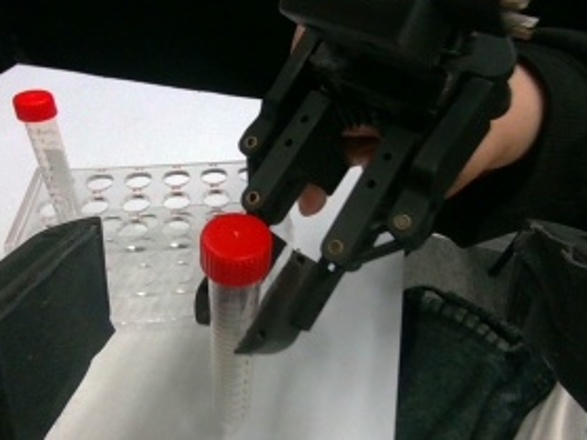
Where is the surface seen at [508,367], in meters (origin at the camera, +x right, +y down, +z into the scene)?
(0.149, 0.103, 0.327)

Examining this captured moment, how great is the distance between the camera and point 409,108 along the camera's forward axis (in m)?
0.145

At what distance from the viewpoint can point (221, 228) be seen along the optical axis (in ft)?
0.441

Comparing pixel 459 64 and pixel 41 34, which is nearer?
pixel 459 64

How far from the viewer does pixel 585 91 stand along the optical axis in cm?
21.5

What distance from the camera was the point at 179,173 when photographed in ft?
0.976

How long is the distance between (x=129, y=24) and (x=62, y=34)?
9.38 inches

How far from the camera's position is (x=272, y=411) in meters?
0.249

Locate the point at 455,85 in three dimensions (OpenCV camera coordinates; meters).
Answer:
(0.049, -0.041, 0.142)

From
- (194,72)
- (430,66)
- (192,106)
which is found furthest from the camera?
(194,72)

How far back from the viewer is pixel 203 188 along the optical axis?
0.288m

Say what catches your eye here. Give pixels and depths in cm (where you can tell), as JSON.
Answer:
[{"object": "clear plastic rack", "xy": [146, 211]}, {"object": "red cap", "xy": [236, 251], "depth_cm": 12.8}]

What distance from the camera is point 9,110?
1.587 feet

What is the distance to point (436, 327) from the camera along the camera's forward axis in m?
0.351

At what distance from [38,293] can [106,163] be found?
37.7 centimetres

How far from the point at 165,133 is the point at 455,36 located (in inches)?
14.64

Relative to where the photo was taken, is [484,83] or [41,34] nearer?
[484,83]

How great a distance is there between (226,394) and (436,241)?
50.24 inches
